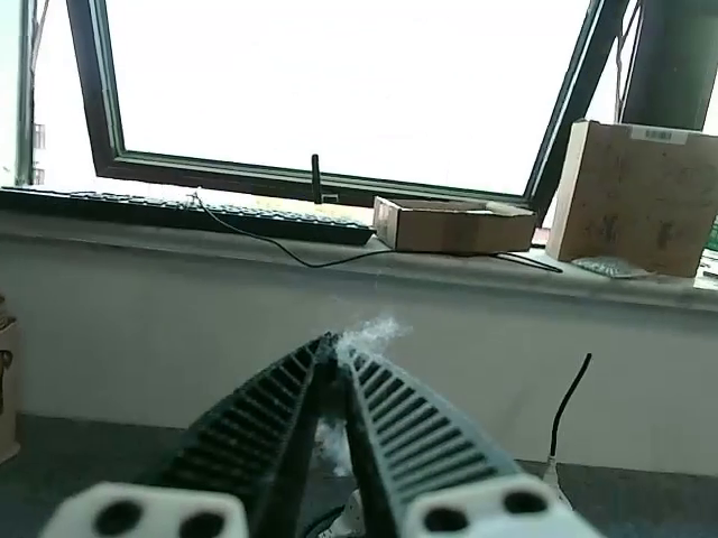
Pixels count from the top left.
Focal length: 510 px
Please report the distance between the lens and the spot at 589,402. Reply in plain English. -> In camera coordinates, the spot at 589,402 has a depth of 68.0 cm.
Please report the distance between the lens and the spot at 404,178. Reply in plain English. -> In camera coordinates, the spot at 404,178 has a depth of 84.8 cm.
Please report the distance between the lens and the spot at 647,61. Reply in plain English. -> In camera coordinates, the spot at 647,61 has a depth of 67.4 cm.
Please report the distance between the lens and the spot at 55,425. Reply in plain English. -> In camera coordinates, the spot at 55,425 has a depth of 58.8 cm.
Please report the distance between the lens and the spot at 707,356. Reply in plain English. -> In camera coordinates, the spot at 707,356 has a depth of 66.7 cm.
Please report the distance between the lens and the spot at 703,327. Reply in plain English. -> In camera coordinates, the spot at 703,327 has a depth of 65.6 cm.
Would you say the spot at 275,101 sits under 45 cm away from the camera? -> No
